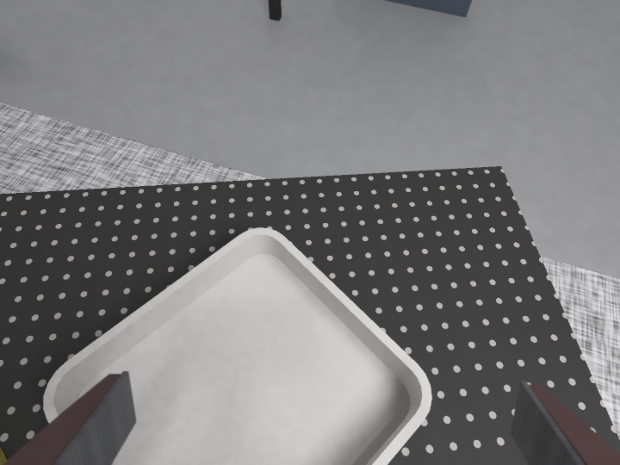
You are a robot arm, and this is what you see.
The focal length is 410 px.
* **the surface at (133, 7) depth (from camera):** 193.6 centimeters
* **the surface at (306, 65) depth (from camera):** 175.7 centimeters
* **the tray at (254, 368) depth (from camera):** 26.3 centimeters
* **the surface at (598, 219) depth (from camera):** 138.7 centimeters
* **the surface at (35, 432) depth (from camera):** 24.3 centimeters
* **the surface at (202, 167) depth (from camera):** 35.3 centimeters
